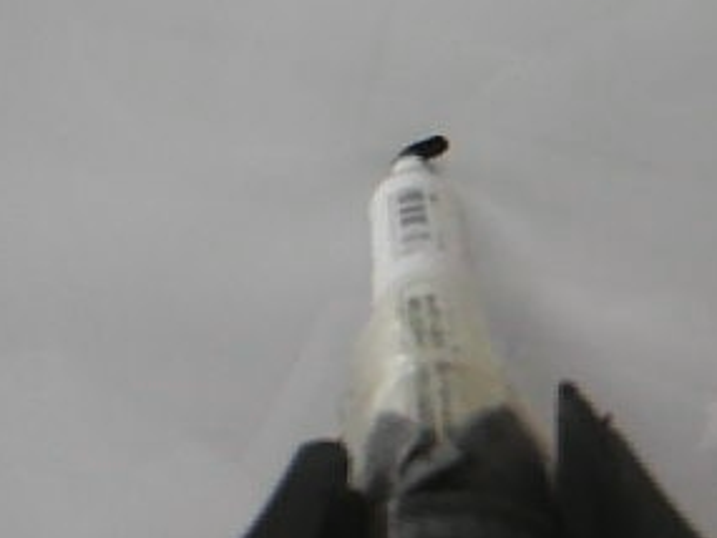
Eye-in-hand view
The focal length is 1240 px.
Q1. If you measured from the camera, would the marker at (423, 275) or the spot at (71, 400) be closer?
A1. marker at (423, 275)

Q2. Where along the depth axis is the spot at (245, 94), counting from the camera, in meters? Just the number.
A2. 0.233

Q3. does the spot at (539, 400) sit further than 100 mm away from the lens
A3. yes

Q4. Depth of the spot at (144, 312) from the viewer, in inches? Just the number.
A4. 10.7

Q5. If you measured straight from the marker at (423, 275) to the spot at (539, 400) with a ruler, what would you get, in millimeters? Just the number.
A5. 75

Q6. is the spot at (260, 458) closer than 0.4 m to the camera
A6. yes

